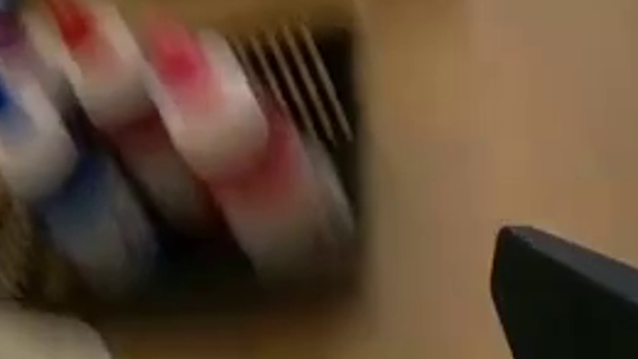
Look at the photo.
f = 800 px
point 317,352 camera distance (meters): 0.281
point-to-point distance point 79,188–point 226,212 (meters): 0.057
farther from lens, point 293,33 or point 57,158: point 293,33
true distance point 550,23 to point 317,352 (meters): 0.164
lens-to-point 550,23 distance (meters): 0.340
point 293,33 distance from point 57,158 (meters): 0.105
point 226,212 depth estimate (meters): 0.246
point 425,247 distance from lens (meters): 0.294
